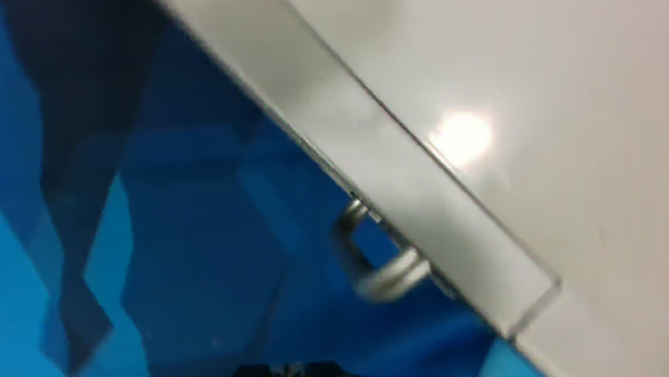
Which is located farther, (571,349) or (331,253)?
(331,253)

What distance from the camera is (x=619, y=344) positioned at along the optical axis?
20.6cm

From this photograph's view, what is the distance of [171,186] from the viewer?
0.455m

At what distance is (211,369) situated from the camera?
0.469 meters

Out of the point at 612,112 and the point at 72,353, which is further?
the point at 72,353

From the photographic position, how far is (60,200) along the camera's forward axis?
17.58 inches

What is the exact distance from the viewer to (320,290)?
0.474 m

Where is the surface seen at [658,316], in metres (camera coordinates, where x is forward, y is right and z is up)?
(0.206, 0.100, -0.040)

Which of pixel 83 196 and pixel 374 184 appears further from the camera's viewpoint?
pixel 83 196

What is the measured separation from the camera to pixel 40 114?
44.0cm

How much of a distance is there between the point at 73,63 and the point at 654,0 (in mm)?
368

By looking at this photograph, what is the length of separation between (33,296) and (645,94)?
411 millimetres

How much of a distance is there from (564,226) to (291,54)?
96 millimetres

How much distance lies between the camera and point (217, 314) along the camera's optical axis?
0.467 metres

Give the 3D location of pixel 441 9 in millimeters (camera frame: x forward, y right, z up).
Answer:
(188, 30, 51)

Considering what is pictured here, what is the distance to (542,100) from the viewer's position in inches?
7.63

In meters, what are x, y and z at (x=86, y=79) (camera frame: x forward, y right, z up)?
(0.442, -0.172, 0.076)

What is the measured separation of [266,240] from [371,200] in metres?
0.282

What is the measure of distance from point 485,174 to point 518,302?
4.1 centimetres

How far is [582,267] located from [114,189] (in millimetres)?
341

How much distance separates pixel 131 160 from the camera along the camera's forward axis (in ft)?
1.477
